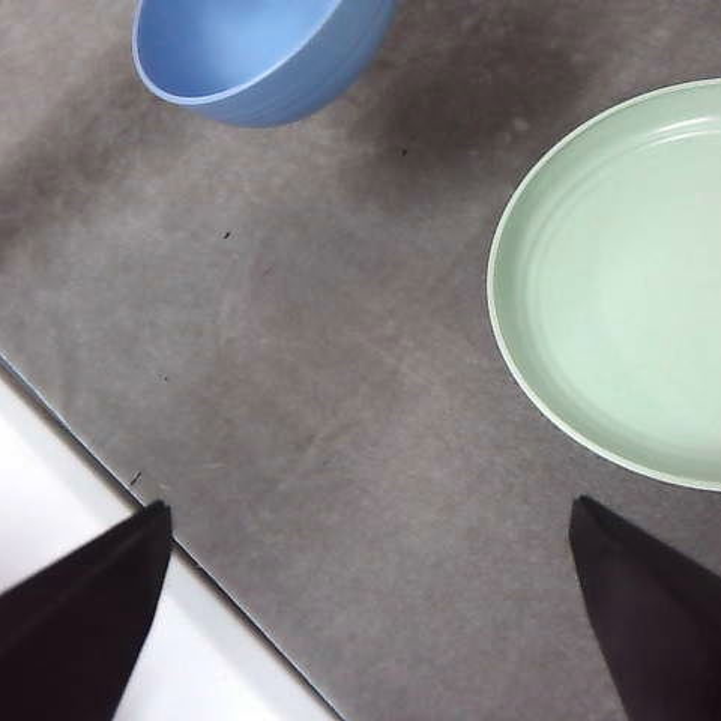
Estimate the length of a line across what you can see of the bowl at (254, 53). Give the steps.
Physical span: about 10.9 cm
Edges: (134, 63), (365, 63)
Span in the image = 365 - 134 = 231 px
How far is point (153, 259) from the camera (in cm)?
44.0
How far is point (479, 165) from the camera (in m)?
0.385
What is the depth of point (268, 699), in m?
0.315
